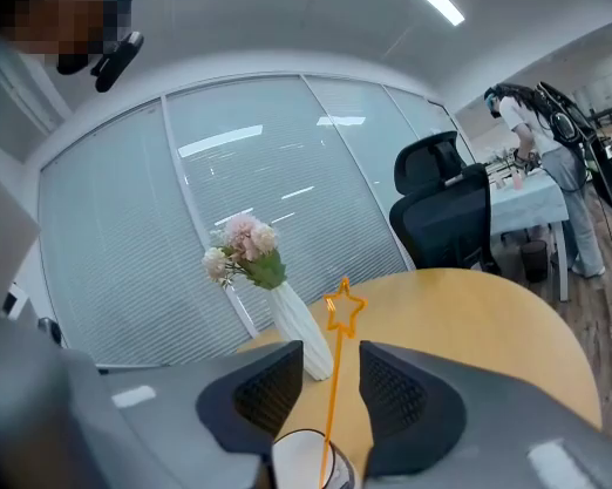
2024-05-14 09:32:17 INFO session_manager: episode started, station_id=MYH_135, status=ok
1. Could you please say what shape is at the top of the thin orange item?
It is shaped like a five-pointed star.
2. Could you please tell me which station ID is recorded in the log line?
The station ID recorded in the log line is MYH_135.
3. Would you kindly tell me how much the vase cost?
I can't tell from the photo.
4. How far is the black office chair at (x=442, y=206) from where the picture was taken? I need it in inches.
about 20 in
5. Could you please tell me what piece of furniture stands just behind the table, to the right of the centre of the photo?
A black office chair
